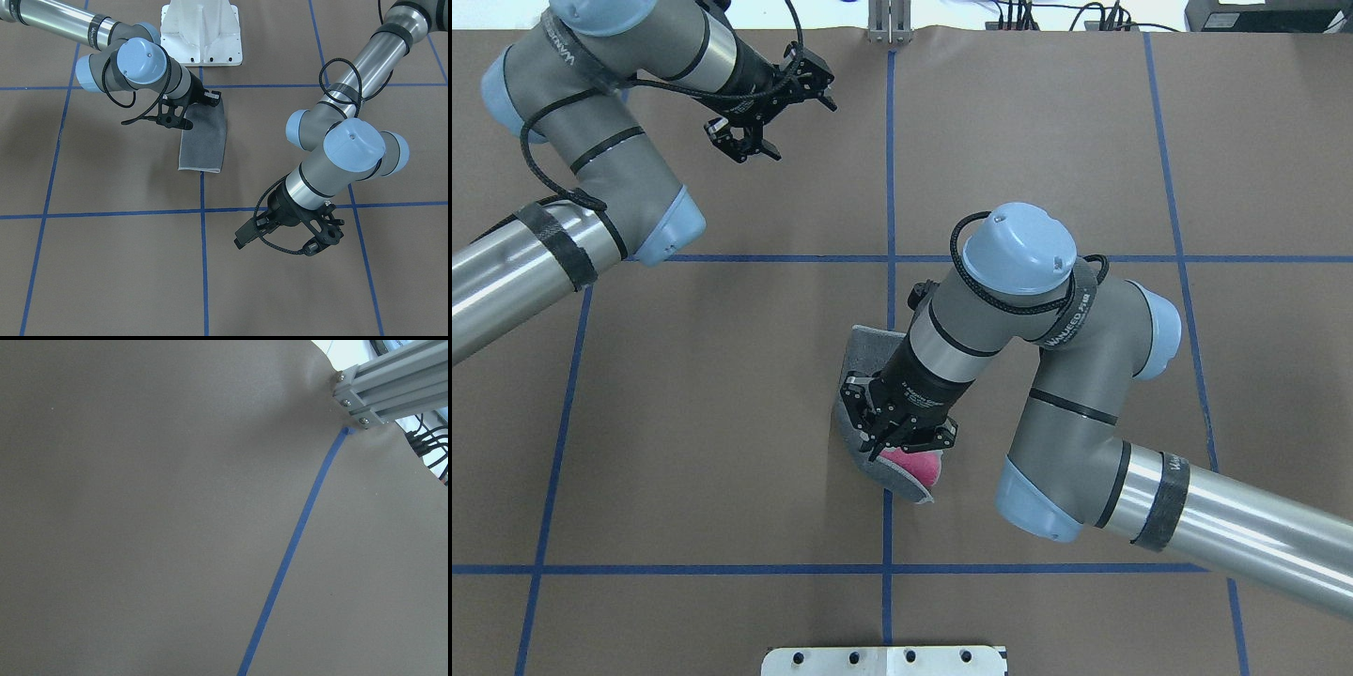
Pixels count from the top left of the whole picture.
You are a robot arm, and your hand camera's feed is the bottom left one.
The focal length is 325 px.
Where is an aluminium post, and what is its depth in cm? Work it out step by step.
Pixel: (378, 381)
Edges: (387, 354), (403, 417)
Size in pixels = √((403 - 387)² + (417 - 354)²) = 65 px
Real size ≈ 6.6 cm
Distance = focal length × real size / size in pixels = 325 × 6.6 / 65 = 33.0 cm
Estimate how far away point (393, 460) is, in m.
0.404
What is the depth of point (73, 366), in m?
0.234
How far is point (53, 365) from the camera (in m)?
0.228
